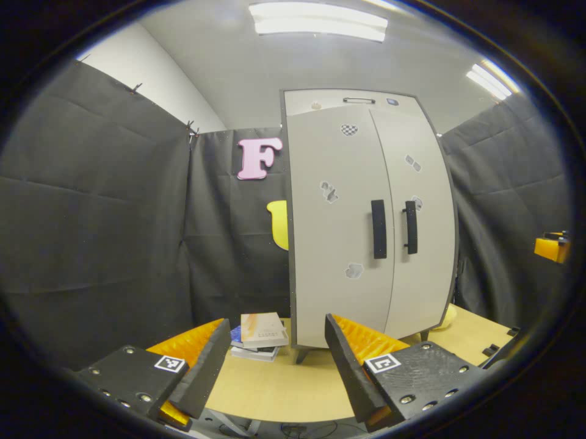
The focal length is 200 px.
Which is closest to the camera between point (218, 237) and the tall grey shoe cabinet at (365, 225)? The nearer one is the tall grey shoe cabinet at (365, 225).
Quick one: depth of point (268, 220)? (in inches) Depth: 46.9 in.
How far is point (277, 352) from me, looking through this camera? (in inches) Estimated at 22.9 in.
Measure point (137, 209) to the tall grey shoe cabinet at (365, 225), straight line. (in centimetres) They're about 99.3 cm apart.
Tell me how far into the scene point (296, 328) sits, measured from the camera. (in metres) 0.501 m from the camera.
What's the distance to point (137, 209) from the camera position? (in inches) It's about 29.4 in away.
